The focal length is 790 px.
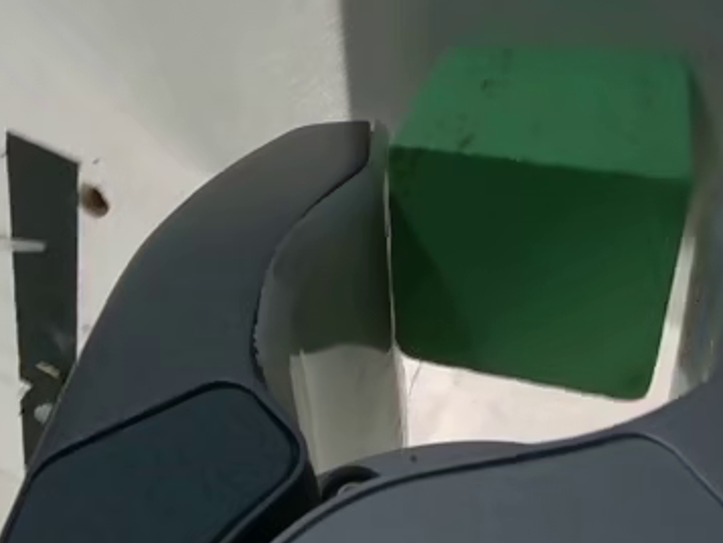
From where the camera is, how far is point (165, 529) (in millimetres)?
65

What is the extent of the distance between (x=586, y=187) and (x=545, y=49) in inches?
1.68

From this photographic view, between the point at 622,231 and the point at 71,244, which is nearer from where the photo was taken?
the point at 622,231

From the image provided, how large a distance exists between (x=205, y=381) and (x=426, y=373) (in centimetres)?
12.0

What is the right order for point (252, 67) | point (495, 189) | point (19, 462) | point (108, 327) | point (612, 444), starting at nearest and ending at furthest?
point (612, 444), point (108, 327), point (495, 189), point (252, 67), point (19, 462)

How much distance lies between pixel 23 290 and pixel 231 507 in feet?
0.595

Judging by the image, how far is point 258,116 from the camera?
164 mm

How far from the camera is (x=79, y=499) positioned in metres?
0.068

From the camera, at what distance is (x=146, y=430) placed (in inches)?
2.87

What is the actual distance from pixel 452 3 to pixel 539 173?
49 mm

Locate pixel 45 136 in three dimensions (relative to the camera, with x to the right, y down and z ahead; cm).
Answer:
(-7.5, -3.2, 18.8)

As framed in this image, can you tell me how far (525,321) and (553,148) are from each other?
0.082ft

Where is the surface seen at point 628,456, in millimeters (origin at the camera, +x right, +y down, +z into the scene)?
(21, 14, 62)

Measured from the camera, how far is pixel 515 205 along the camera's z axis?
0.342ft

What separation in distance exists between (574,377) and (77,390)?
0.227ft

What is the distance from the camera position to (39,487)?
70mm

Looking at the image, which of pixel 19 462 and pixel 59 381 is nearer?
pixel 59 381

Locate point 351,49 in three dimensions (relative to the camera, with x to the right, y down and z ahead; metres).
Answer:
(-0.002, -0.042, 0.147)

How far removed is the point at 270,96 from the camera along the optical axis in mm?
160

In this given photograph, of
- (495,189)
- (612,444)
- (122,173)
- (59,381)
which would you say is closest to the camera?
(612,444)

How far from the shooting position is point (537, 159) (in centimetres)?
10.1

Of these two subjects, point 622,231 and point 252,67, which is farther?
point 252,67

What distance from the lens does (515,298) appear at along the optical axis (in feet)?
0.365
